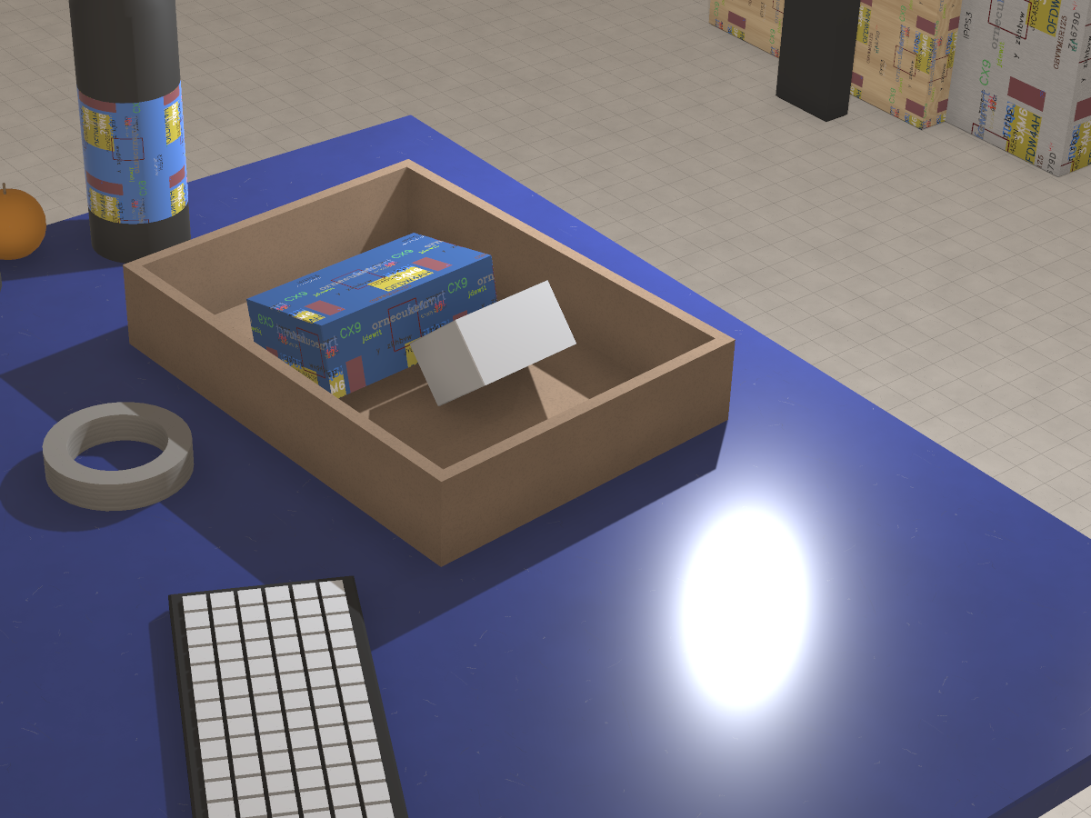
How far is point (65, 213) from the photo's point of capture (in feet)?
11.917

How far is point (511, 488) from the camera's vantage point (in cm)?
161.7

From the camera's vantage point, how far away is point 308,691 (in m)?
1.460

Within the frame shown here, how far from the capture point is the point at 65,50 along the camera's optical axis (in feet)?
13.662

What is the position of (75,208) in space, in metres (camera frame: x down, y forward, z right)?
(-0.329, 3.646, -0.773)

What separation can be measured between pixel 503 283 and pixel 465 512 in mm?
372

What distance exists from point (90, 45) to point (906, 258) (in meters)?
1.990

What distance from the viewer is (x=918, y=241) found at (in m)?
3.638

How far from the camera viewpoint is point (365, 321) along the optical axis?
1.738 meters

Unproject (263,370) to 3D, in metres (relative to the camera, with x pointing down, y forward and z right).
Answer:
(-0.029, 1.691, -0.215)

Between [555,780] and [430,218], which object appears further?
[430,218]

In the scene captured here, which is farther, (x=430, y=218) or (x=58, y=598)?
(x=430, y=218)

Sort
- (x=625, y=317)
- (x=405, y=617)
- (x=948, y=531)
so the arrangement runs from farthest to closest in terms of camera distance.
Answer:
(x=625, y=317)
(x=948, y=531)
(x=405, y=617)

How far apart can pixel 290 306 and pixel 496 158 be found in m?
2.121

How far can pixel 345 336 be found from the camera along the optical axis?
1.729 meters

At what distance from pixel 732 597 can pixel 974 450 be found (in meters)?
1.620

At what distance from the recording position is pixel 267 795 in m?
1.377
